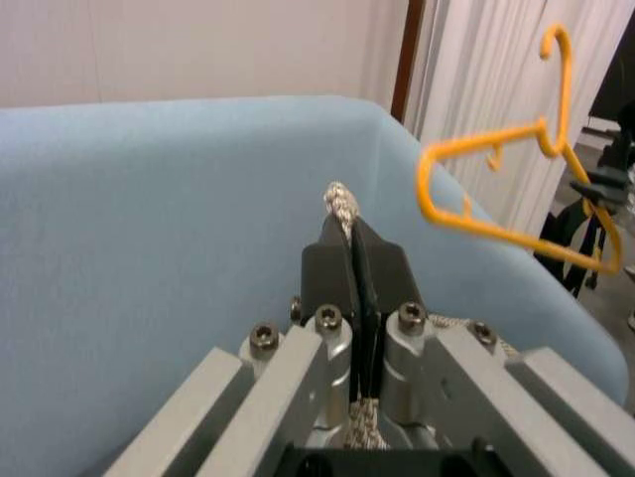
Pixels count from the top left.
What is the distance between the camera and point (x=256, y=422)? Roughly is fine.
About 6 centimeters
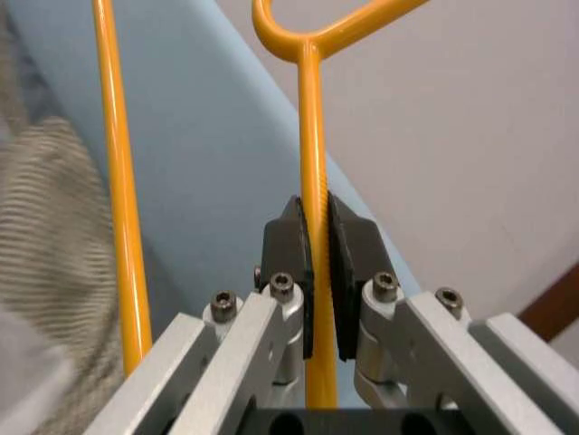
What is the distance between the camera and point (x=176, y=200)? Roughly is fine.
About 62 centimeters
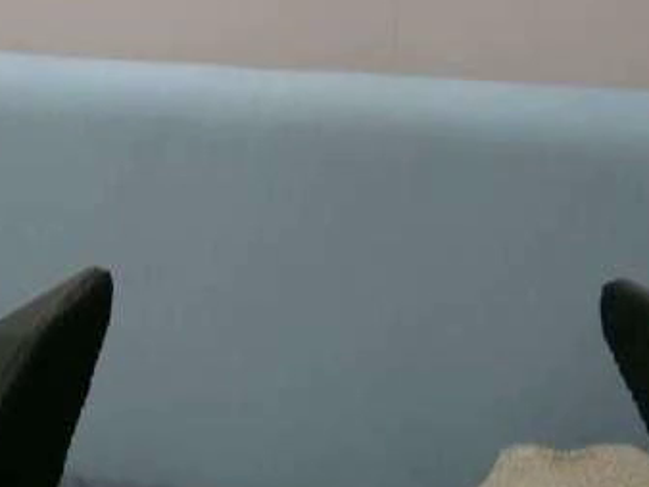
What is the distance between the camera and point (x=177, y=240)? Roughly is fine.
About 70 centimeters
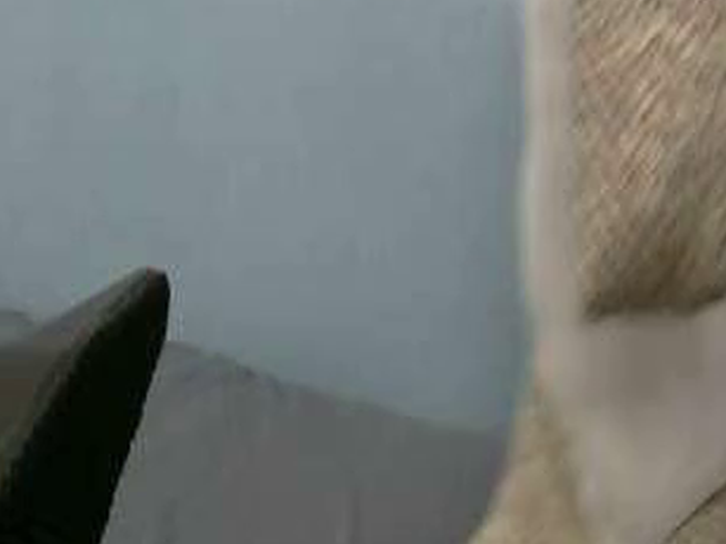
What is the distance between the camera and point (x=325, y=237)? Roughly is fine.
About 78 centimeters
